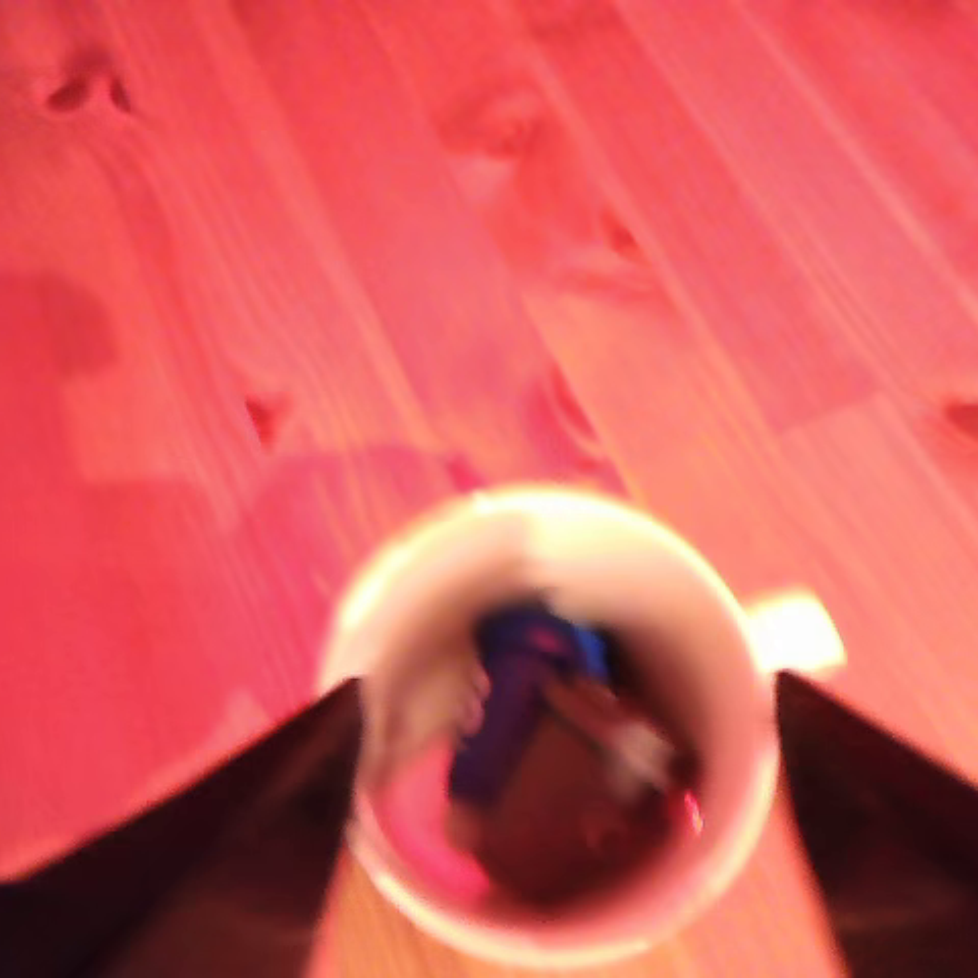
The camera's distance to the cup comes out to 19.1 cm.
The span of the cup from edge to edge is 8.3 cm.
